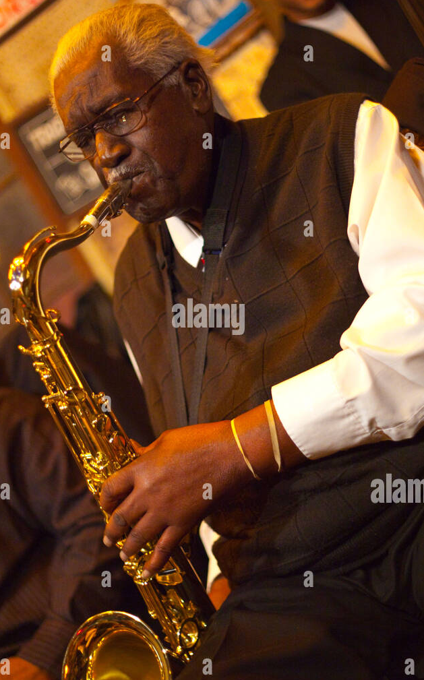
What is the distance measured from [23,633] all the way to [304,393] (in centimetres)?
139

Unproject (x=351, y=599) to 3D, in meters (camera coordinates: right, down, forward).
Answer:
(0.30, 0.56, 1.60)

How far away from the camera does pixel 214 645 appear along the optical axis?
166 cm

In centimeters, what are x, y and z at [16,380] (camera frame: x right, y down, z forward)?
(-70, 14, 266)

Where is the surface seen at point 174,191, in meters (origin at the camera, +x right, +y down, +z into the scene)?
(-0.09, -0.38, 1.90)

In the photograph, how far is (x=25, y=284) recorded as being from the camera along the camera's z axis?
195cm

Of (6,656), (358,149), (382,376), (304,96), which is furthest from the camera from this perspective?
(304,96)

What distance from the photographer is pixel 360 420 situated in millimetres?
1464

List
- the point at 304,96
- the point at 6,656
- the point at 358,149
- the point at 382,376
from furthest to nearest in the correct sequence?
1. the point at 304,96
2. the point at 6,656
3. the point at 358,149
4. the point at 382,376

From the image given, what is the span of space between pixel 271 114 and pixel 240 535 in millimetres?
1091

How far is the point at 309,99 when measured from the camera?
109 inches

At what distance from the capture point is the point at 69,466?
7.85 feet

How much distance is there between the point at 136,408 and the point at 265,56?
4.74ft

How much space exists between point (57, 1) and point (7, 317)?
149 centimetres

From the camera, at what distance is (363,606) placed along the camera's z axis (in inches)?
62.6

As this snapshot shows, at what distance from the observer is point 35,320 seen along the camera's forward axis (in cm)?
200

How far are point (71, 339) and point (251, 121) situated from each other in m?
1.01

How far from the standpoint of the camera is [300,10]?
2.69 m

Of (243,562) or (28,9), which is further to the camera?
(28,9)

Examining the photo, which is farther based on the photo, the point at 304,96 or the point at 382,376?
the point at 304,96

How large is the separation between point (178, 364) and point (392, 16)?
1385 millimetres

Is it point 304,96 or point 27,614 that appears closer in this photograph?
point 27,614

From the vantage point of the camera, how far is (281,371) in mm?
1726
